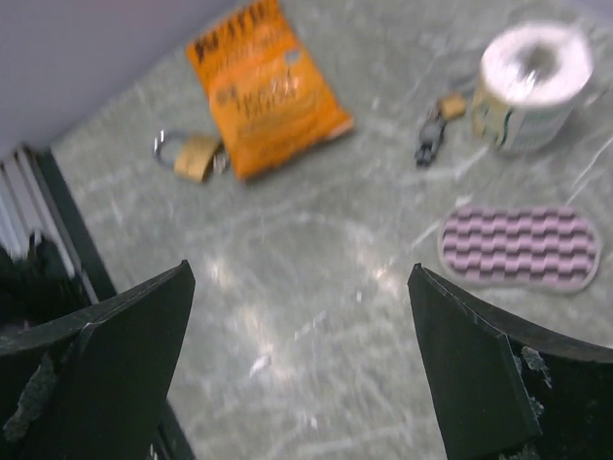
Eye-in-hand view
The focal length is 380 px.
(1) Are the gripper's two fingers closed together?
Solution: No, they are apart.
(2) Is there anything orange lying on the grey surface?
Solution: Yes, there is.
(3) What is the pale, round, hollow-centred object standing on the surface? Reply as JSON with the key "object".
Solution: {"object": "roll of tape"}
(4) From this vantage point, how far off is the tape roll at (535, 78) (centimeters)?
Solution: 36.3
